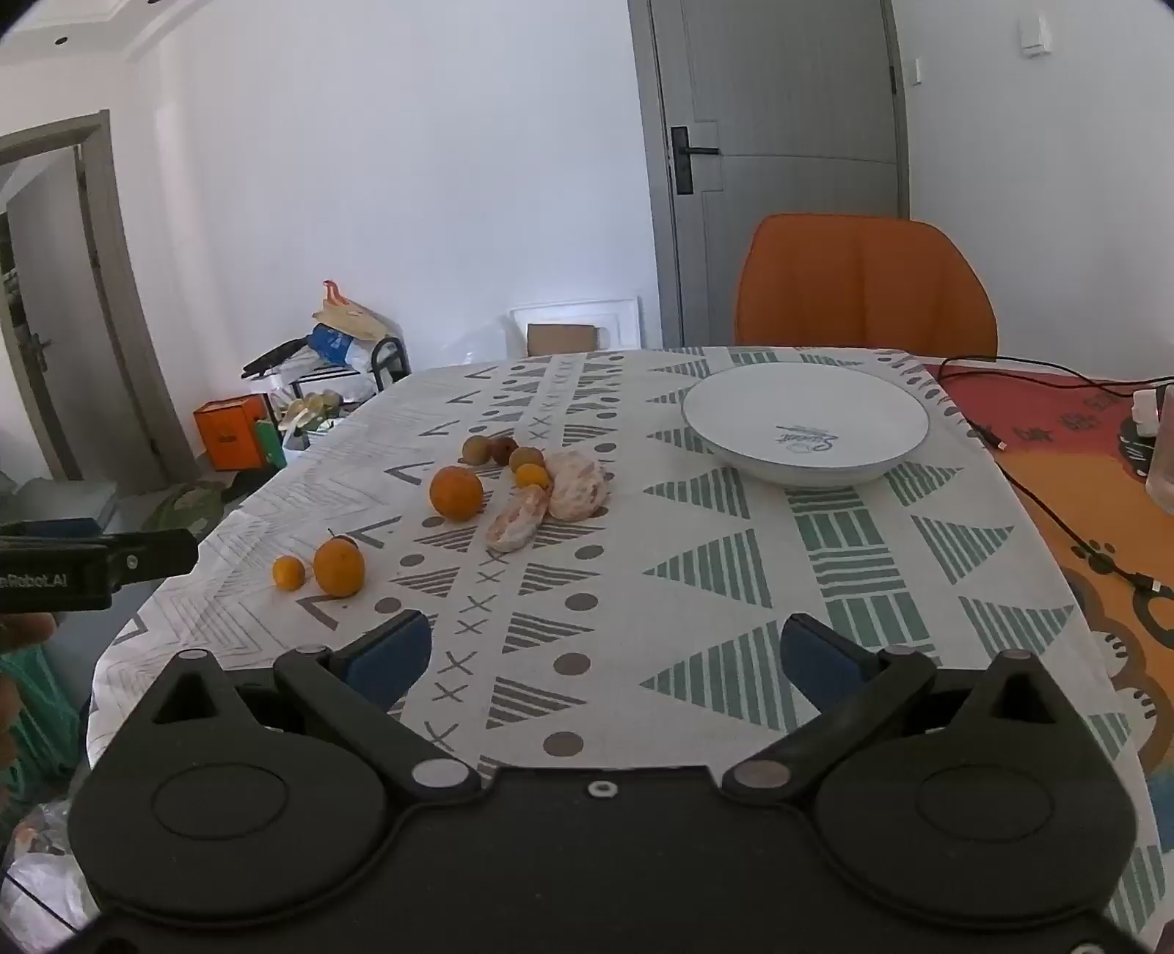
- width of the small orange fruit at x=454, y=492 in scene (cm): 4.2
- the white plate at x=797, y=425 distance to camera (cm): 47.4
